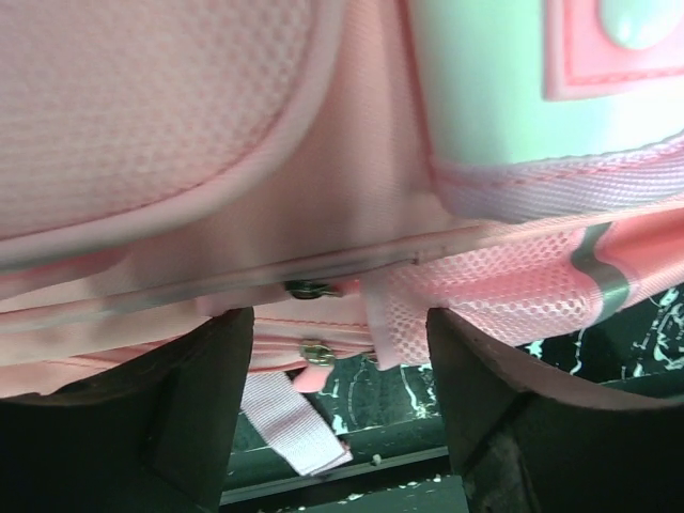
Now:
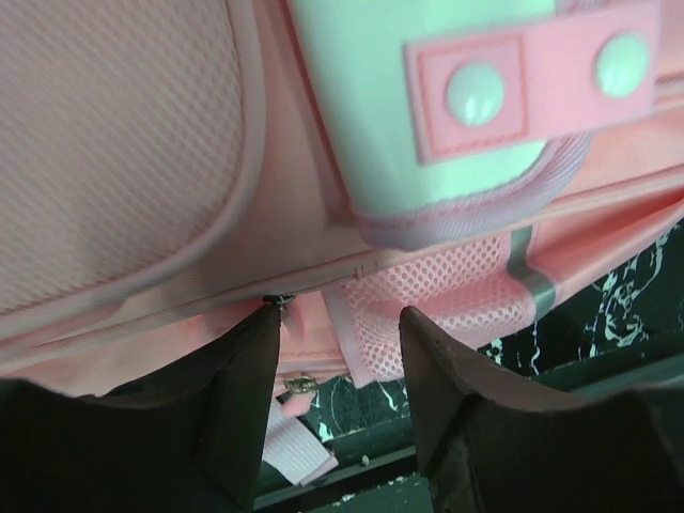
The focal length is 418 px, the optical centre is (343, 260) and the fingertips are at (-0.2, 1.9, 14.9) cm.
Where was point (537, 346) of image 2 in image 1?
[578, 359]
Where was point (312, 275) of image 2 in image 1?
[360, 257]
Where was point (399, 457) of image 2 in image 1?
[416, 459]
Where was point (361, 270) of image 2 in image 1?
[423, 255]
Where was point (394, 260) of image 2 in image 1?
[466, 245]
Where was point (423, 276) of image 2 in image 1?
[480, 261]
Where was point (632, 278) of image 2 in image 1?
out of view
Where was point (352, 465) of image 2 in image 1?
[362, 462]
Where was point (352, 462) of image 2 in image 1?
[363, 459]
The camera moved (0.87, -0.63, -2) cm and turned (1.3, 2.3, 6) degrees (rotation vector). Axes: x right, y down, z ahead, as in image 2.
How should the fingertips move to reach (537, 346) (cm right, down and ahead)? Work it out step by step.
Same point in image 1: (578, 359)
Lens distortion: small
With the camera's turn undone = (578, 359) rotated by (-1.3, -2.3, -6) degrees = (567, 343)
Disparity in x = 567 − 537 = 30 px
Pixels from centre = 567 − 343 = 224 px
Depth = (focal length × move right − pixels from centre × move ahead) ÷ disparity = (418 × 0.87 − 224 × (-2)) ÷ 30 = (363.66 − (-448)) ÷ 30 = 811.66 ÷ 30 = 27.1 cm
Right of the camera = (x − centre x) × depth ÷ focal length = (537 − 343) × 27.1 ÷ 418 = 12.6 cm
Down from the camera = (y − centre y) × depth ÷ focal length = (346 − 260) × 27.1 ÷ 418 = 5.6 cm
Offset = (right, down, depth) − fingertips = (12.6, 5.6, 27.1) − (-0.2, 1.9, 14.9) = (12.8, 3.7, 12.2) cm
Between the fingers? no
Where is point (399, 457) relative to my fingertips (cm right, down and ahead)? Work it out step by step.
Same point in image 1: (416, 459)
Lens distortion: small
With the camera's turn undone = (416, 459) rotated by (-1.3, -2.3, -6) degrees = (420, 461)
Disparity in x = 420 − 399 = 21 px
Pixels from centre = 420 − 343 = 77 px
Depth = (focal length × move right − pixels from centre × move ahead) ÷ disparity = (418 × 0.87 − 77 × (-2)) ÷ 21 = (363.66 − (-154)) ÷ 21 = 517.66 ÷ 21 = 24.7 cm
Right of the camera ≈ 3.3 cm
Down from the camera ≈ 11.8 cm
Offset = (right, down, depth) − fingertips = (3.3, 11.8, 24.7) − (-0.2, 1.9, 14.9) = (3.5, 9.9, 9.8) cm
Between the fingers? no
